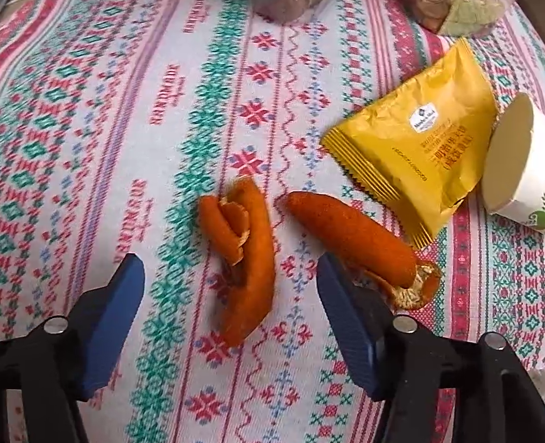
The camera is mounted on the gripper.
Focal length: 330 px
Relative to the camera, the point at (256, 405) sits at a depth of 5 in.
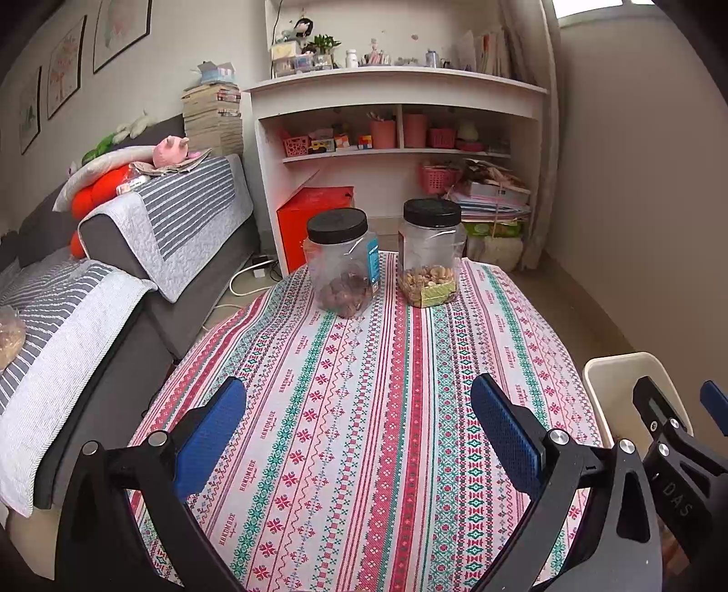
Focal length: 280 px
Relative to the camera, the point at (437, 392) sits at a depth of 13 in.
